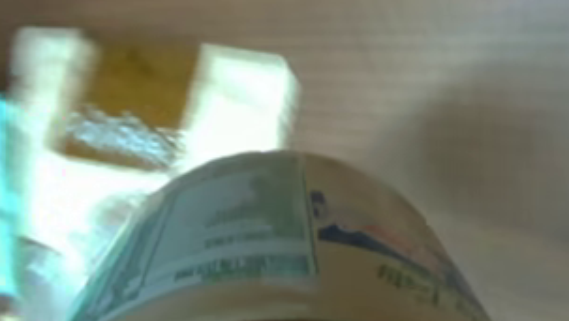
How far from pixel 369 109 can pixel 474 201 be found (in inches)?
2.48

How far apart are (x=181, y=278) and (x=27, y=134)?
0.281 metres

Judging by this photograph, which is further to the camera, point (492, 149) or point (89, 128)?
point (89, 128)

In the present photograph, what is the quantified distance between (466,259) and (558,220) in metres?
0.043

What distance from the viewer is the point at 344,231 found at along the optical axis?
0.085 m

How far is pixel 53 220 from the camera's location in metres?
0.314

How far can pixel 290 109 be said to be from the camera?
0.972ft

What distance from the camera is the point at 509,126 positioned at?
259mm

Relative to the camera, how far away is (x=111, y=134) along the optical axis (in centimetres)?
30.4

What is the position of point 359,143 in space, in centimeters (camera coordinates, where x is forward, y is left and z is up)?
(28.6, -3.5, 0.8)

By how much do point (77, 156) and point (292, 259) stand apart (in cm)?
25.5

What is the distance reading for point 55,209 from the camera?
0.314 meters

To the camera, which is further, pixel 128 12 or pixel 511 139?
pixel 128 12

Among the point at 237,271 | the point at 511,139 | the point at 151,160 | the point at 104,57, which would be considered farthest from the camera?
the point at 104,57

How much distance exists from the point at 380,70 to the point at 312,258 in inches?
8.34

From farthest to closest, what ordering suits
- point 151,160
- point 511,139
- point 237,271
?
point 151,160
point 511,139
point 237,271

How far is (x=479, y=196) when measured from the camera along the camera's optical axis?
26.7 centimetres

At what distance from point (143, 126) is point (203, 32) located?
0.056m

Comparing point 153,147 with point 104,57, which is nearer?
point 153,147

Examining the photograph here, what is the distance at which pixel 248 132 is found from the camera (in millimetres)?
294

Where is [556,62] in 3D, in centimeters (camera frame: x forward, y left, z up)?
(25.0, -11.2, 4.0)

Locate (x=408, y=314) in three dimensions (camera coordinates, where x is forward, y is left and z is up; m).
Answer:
(0.070, -0.015, -0.018)

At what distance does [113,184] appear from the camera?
0.302 m
